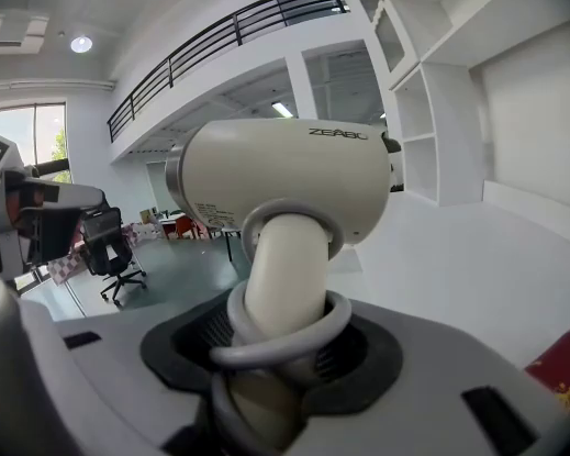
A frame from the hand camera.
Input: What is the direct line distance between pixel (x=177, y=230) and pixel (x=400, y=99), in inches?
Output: about 147.6 in
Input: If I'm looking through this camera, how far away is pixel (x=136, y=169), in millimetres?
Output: about 3797 mm
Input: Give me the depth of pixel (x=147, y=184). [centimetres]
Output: about 421.4 cm
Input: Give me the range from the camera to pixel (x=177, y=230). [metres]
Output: about 3.034 m
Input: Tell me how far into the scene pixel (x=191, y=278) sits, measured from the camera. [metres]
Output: about 1.747 m
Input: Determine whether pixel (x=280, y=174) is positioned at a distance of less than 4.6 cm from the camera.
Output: no
